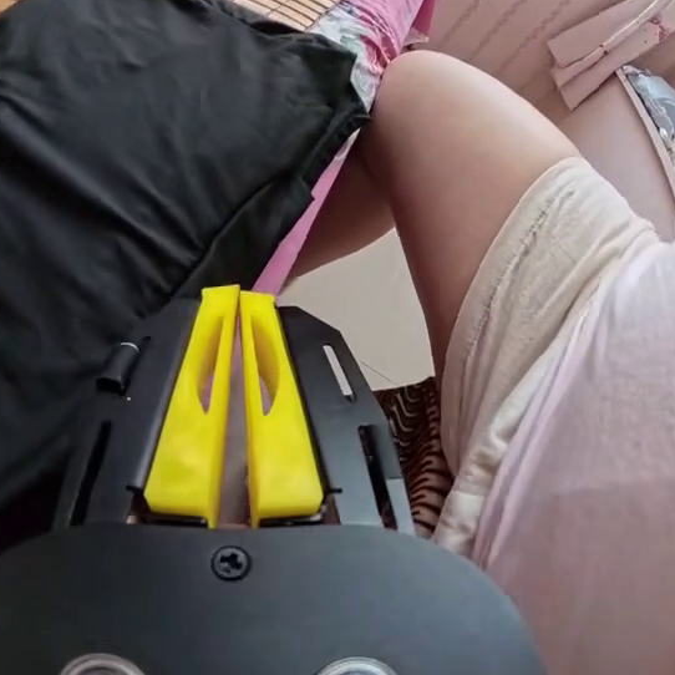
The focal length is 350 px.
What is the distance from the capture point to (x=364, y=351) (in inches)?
34.29

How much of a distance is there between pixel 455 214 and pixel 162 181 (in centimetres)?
21.2

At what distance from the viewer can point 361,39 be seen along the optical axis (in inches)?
11.93

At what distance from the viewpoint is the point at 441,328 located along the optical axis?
10.66 inches

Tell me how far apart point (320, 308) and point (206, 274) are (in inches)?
25.63

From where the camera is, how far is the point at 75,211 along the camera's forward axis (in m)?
0.14

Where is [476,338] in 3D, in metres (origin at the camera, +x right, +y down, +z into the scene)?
(0.093, 0.002, 0.232)

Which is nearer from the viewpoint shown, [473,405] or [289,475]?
[289,475]

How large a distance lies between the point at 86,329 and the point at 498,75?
1794 millimetres

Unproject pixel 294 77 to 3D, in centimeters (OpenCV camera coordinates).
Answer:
(-2.4, -21.1, 23.7)

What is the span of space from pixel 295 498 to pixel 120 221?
0.17 metres

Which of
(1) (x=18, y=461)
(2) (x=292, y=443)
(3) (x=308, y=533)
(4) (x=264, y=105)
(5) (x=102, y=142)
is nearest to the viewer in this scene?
(3) (x=308, y=533)

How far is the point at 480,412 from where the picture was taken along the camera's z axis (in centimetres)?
21.0

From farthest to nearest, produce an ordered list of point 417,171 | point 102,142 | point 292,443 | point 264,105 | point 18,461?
point 417,171 → point 264,105 → point 102,142 → point 18,461 → point 292,443

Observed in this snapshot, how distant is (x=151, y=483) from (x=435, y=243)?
264 millimetres

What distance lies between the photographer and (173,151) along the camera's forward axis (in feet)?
0.59

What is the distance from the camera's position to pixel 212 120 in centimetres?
19.4

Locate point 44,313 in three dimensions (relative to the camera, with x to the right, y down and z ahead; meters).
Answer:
(-0.146, -0.008, 0.135)

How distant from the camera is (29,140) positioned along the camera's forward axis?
133 mm

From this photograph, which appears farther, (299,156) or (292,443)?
(299,156)

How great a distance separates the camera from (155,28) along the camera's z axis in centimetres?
18.2

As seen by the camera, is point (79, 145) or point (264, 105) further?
point (264, 105)

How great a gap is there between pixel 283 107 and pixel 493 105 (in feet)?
0.62
